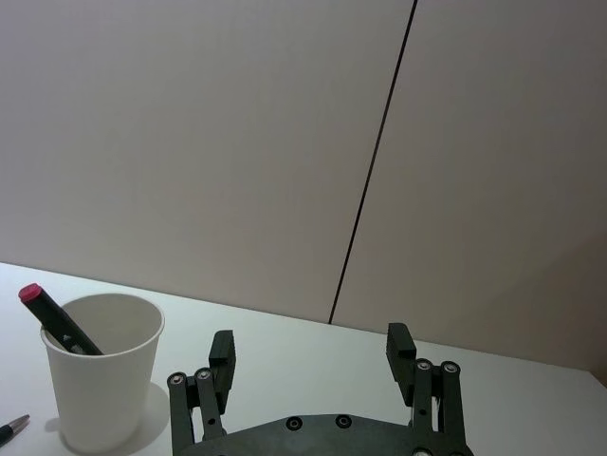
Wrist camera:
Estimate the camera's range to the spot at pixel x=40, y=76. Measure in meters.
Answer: 0.455
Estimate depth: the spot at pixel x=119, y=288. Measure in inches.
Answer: 21.5
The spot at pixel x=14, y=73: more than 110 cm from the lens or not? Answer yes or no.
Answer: No
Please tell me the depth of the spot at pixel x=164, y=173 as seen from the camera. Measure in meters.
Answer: 0.496
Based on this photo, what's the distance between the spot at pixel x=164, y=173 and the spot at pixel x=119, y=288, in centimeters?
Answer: 18.8
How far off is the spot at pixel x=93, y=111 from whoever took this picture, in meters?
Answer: 0.470
